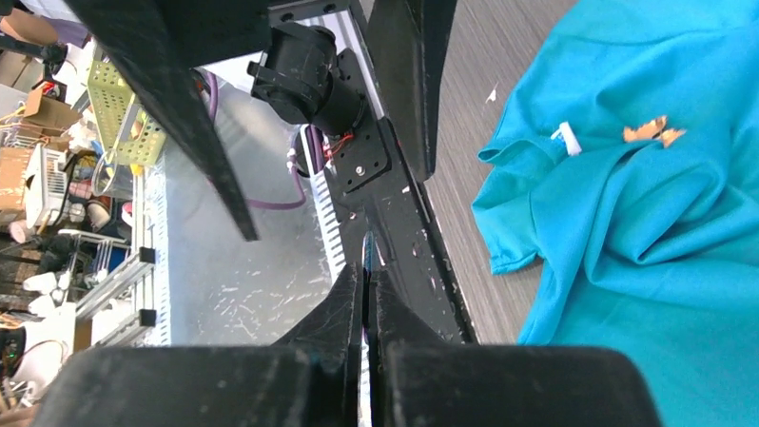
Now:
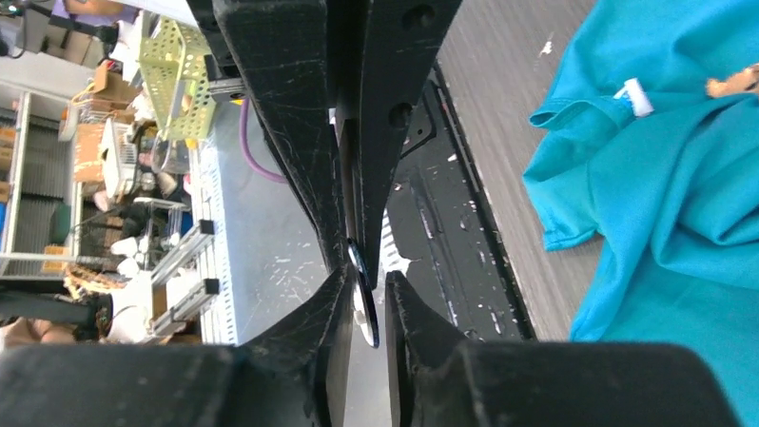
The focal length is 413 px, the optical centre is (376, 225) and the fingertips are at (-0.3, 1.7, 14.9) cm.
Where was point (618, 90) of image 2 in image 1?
[553, 132]
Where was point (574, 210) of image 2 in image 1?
[518, 235]
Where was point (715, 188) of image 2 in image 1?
[634, 216]
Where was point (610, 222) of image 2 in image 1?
[549, 243]
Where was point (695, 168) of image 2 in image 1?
[617, 198]
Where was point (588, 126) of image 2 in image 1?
[528, 163]
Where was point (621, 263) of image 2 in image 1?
[560, 280]
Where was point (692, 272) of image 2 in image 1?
[618, 288]
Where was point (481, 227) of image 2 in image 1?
[432, 255]
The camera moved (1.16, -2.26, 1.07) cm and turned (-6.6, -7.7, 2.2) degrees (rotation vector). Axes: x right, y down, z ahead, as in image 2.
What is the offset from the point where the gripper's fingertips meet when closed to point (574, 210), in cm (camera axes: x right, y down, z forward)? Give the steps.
In image 1: (518, 235)
Lens distortion: small
Without the rotation = (518, 235) rotated by (6.6, 7.7, -2.2) degrees = (584, 180)
Parallax in y = 180 - 210 = -30 px
Pixels from centre = 180 - 225 = -45 px
Depth = (focal length × move down - pixels from centre × move ahead) / parallax = (413 × (-2.26) - (-45) × 1.07) / (-30) = (-933.38 - (-48.15)) / (-30) = -885.23 / (-30) = 29.5 cm
Right of the camera ≈ 14.3 cm
Down from the camera ≈ -1.1 cm
From the fingertips = (right, down, depth) - fingertips = (14.3, -1.1, 29.5) - (-0.3, 1.7, 14.9) = (14.6, -2.8, 14.6) cm
Would closing now pinch that exact spot? no
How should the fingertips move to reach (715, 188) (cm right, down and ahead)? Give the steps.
In image 1: (634, 216)
Lens distortion: small
Without the rotation = (634, 216) rotated by (6.6, 7.7, -2.2) degrees = (721, 152)
Parallax in y = 152 - 188 = -36 px
Pixels from centre = 152 - 225 = -73 px
Depth = (focal length × move down - pixels from centre × move ahead) / parallax = (413 × (-2.26) - (-73) × 1.07) / (-36) = (-933.38 - (-78.11)) / (-36) = -855.27 / (-36) = 23.8 cm
Right of the camera ≈ 19.9 cm
Down from the camera ≈ -2.2 cm
From the fingertips = (right, down, depth) - fingertips = (19.9, -2.2, 23.8) - (-0.3, 1.7, 14.9) = (20.2, -3.9, 8.9) cm
Would closing now pinch that exact spot? no
